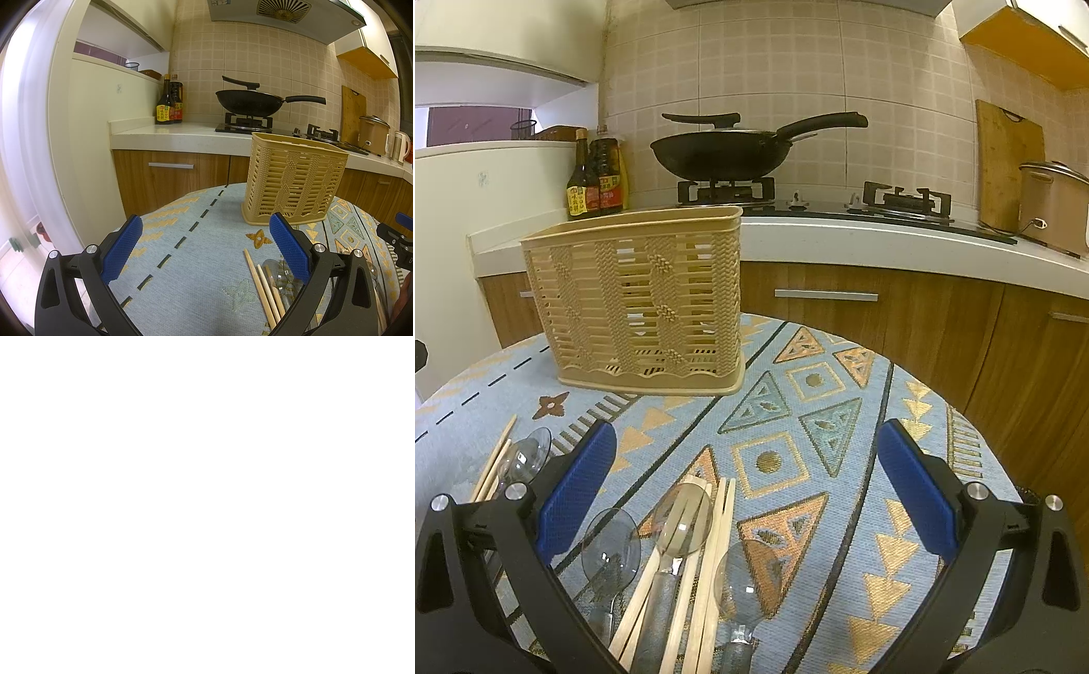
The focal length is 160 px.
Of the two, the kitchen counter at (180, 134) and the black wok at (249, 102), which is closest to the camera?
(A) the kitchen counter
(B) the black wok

A

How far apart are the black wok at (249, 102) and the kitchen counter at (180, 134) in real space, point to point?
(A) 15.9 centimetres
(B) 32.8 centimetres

B

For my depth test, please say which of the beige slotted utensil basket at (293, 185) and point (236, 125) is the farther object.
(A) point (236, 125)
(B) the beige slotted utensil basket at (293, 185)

A

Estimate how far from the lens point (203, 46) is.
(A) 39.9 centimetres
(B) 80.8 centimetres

B

